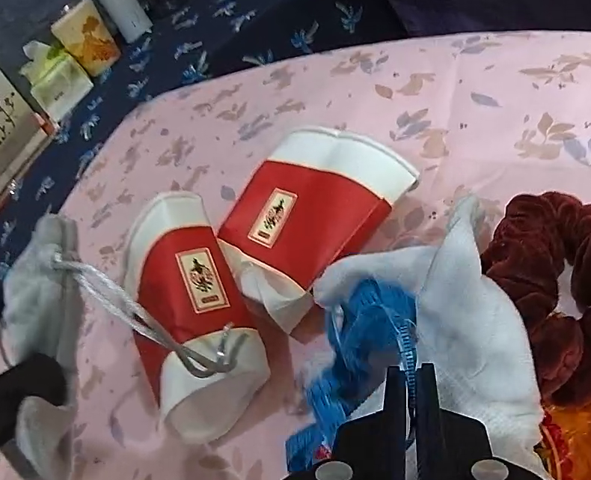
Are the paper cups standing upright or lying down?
The paper cups are lying on their sides.
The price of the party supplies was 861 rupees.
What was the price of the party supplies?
861 rupees
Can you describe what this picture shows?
Two red and white paper cups lie on a pink leaf-patterned cloth beside a white cloth, a crumpled blue strip and a dark red scrunchie, with black gripper tips at the bottom edge.
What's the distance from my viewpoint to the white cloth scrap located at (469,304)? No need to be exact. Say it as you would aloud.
twelve centimetres
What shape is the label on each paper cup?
Rectangular
